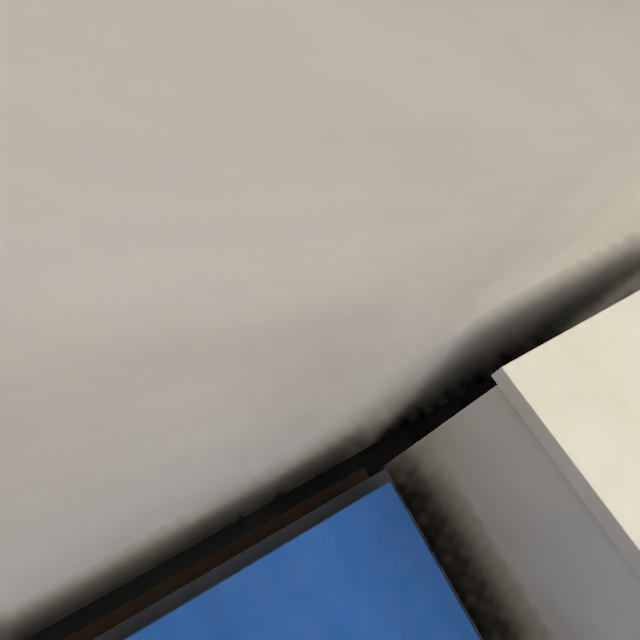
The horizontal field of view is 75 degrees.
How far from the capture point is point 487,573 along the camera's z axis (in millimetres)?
661

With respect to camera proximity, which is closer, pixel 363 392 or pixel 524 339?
pixel 363 392

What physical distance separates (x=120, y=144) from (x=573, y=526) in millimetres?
503

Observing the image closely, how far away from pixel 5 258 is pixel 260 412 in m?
0.245

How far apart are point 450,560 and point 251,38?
917mm

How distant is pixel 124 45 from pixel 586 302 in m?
0.932

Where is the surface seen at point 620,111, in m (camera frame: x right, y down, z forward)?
(0.145, -0.100, 0.201)

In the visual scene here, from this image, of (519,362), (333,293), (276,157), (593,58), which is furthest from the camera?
(519,362)

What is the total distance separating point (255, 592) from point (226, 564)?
116mm

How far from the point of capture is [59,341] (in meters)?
0.139

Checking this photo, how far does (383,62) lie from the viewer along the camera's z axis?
110 millimetres

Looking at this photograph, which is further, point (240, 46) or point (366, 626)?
point (366, 626)

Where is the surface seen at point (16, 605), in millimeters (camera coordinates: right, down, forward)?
(-368, 347, 508)

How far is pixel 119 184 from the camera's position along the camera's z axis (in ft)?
0.333

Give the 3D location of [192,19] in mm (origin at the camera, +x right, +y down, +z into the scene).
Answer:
(-24, -57, 80)

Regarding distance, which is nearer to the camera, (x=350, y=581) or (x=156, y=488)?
(x=156, y=488)

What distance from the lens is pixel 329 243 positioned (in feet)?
0.561

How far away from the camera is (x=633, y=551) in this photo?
1.125 ft

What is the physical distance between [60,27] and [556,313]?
0.806 m

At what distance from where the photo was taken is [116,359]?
165 mm

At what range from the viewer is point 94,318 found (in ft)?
0.452

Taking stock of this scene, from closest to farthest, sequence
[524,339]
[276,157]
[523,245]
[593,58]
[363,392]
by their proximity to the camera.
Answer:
1. [276,157]
2. [593,58]
3. [523,245]
4. [363,392]
5. [524,339]

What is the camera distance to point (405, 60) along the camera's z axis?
0.370 feet
